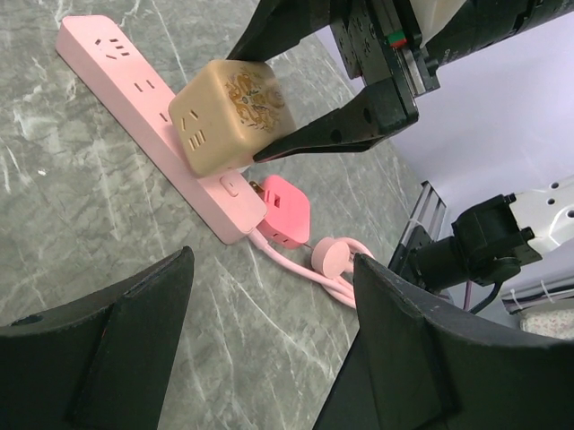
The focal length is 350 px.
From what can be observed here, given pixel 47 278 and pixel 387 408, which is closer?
pixel 387 408

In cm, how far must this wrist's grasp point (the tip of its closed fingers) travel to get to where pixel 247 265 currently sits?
14.7

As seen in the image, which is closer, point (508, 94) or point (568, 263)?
point (508, 94)

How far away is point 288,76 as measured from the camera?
505mm

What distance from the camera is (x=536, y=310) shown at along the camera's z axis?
0.69 meters

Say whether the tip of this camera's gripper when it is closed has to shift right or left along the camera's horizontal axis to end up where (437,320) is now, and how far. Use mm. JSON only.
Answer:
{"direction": "right", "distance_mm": 39}

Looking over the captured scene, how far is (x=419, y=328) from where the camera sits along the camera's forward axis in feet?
0.25

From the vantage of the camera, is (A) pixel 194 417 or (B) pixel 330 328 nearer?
(A) pixel 194 417

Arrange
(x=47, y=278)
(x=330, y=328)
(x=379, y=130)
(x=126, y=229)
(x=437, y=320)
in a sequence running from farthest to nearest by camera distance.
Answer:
(x=330, y=328), (x=126, y=229), (x=47, y=278), (x=379, y=130), (x=437, y=320)

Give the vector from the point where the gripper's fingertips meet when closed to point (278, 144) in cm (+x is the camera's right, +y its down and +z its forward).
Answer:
(0.1, -6.2, 6.7)

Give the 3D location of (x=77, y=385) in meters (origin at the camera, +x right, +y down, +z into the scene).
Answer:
(-0.042, 0.034, 0.069)

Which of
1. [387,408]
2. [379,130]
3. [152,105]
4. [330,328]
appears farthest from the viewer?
[330,328]

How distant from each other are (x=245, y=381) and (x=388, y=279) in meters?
0.17

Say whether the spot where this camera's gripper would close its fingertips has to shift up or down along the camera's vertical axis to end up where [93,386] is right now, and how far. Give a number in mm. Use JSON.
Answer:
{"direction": "down", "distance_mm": 19}

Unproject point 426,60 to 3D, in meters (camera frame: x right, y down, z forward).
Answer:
(0.059, -0.066, 0.147)

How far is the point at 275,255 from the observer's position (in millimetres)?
296

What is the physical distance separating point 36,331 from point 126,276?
16.6 centimetres

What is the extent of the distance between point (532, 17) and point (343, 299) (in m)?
0.25

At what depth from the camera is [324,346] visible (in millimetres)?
310

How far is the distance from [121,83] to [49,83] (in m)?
0.05

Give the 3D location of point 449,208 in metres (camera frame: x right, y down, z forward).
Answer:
(0.344, -0.019, 0.732)

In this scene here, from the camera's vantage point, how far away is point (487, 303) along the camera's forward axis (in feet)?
1.34

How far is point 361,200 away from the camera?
0.49 meters

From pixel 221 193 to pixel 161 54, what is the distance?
0.17 meters

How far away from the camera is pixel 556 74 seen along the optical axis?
0.55m

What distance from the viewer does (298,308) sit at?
1.015ft

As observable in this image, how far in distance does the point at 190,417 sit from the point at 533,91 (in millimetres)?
680
